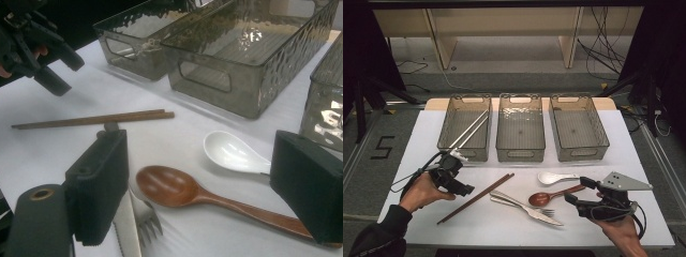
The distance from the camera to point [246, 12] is 18 inches.
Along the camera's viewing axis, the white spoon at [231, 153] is 10 inches out.
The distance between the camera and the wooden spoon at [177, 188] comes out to 9 inches.
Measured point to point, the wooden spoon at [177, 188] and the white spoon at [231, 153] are 3 inches apart.
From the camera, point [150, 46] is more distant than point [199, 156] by 4 inches.
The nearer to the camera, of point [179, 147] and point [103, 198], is point [103, 198].
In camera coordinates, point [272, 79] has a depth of 11 inches.
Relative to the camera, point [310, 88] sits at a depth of 8 inches.
